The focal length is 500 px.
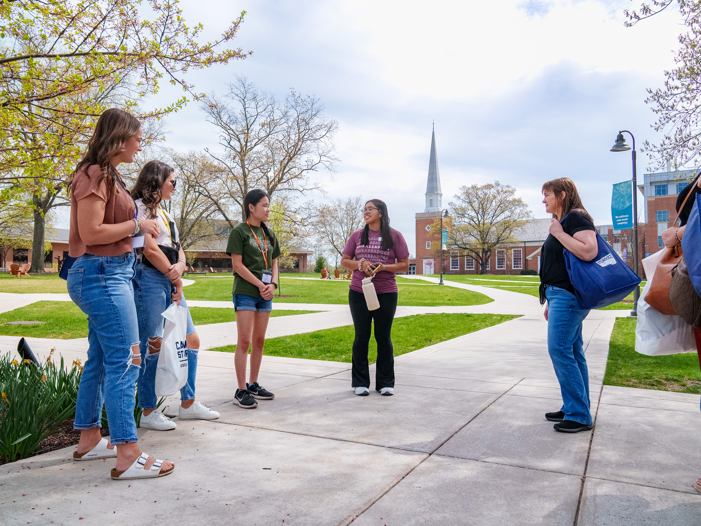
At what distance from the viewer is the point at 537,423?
3.88 m

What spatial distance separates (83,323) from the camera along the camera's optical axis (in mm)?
10817

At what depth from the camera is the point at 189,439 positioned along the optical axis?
356cm

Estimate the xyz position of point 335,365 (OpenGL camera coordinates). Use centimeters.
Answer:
(-19, -134, -656)

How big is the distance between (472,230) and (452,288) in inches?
1582

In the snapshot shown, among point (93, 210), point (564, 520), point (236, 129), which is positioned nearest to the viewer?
point (564, 520)

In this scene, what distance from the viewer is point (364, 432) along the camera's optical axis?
370cm

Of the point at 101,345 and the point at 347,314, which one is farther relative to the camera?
the point at 347,314

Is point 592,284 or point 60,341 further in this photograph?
point 60,341

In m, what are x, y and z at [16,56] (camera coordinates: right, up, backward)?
(-3.52, 2.18, -5.40)

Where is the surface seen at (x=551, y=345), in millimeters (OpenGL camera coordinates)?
(1546, -631, -3795)

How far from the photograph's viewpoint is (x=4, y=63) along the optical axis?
526 centimetres

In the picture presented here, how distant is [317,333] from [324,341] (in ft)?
3.21

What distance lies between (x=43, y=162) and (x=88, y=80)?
3.34 feet

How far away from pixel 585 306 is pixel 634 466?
1108 mm

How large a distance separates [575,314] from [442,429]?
1.32 meters

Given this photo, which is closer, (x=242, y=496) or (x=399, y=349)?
(x=242, y=496)

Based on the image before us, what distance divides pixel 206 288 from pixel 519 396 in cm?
2160

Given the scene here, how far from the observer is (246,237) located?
4596mm

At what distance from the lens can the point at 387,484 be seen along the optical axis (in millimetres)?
2733

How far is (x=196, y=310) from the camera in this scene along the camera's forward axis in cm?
1448

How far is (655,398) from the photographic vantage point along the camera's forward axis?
15.3 feet

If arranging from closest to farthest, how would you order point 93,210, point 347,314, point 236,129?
point 93,210 → point 347,314 → point 236,129
